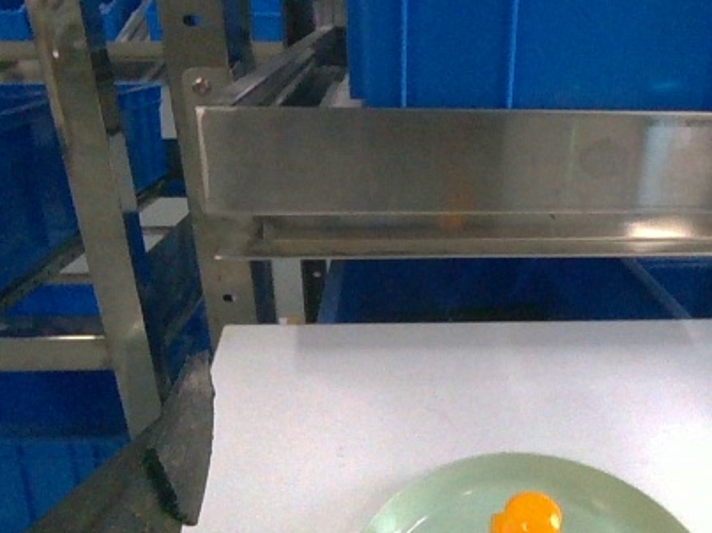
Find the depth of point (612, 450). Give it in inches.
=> Looks like 16.8 in.
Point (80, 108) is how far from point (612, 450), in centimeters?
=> 45.4 cm
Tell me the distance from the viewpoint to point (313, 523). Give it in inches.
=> It's 15.4 in away.
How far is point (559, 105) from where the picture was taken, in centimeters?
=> 44.3 cm or so.
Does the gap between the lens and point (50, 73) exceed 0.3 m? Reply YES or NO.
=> YES
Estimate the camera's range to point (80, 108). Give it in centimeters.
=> That's 56.4 cm.
